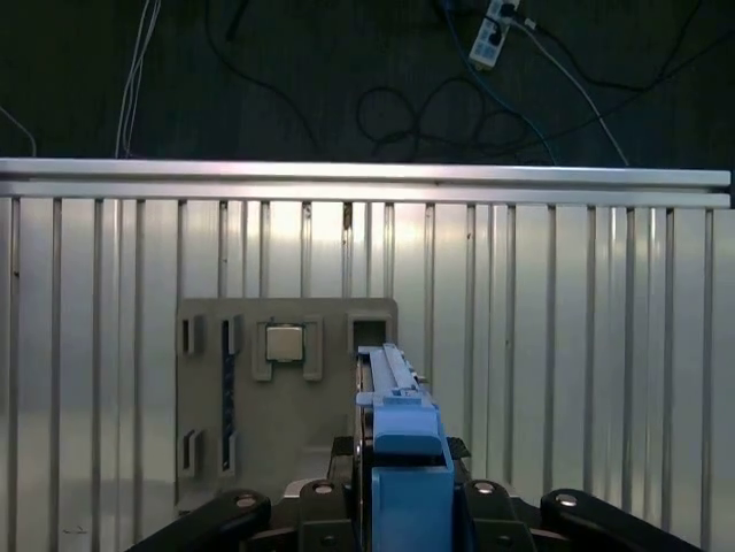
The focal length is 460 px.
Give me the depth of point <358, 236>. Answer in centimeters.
44.0 centimeters.
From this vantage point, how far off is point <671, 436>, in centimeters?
44.7 centimeters.
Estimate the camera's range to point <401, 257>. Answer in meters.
0.441 meters.
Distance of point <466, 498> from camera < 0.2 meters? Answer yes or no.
Yes.
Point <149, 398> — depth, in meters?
0.435 meters.
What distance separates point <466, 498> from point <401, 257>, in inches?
13.3 inches.
